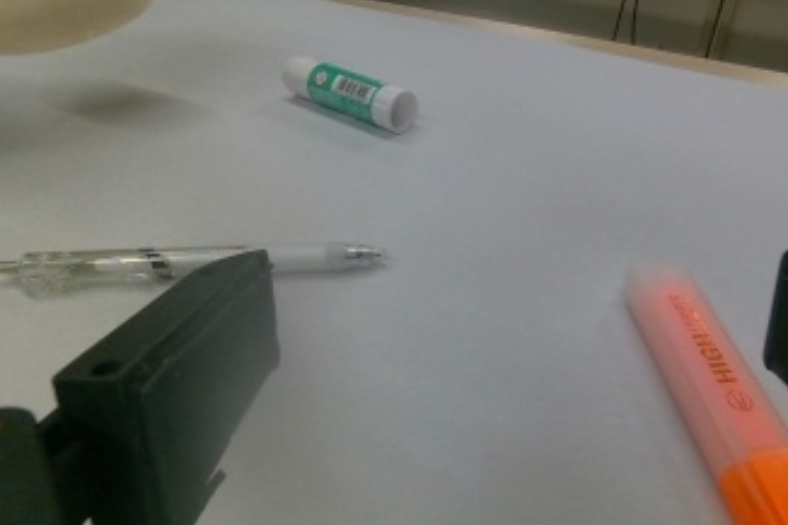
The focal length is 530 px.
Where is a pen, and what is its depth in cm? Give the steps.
Pixel: (56, 269)
Edges: (8, 273), (385, 258)
Span in the image = √((385 - 8)² + (273 - 258)²) = 377 px
True span ≈ 14.4 cm
Distance from the camera = focal length · true span / span in the image = 530 · 14.4 / 377 = 20.2 cm
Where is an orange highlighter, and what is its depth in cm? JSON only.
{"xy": [774, 489], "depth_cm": 12.7}
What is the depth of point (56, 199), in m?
0.250
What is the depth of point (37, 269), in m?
0.200
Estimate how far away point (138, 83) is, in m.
0.368
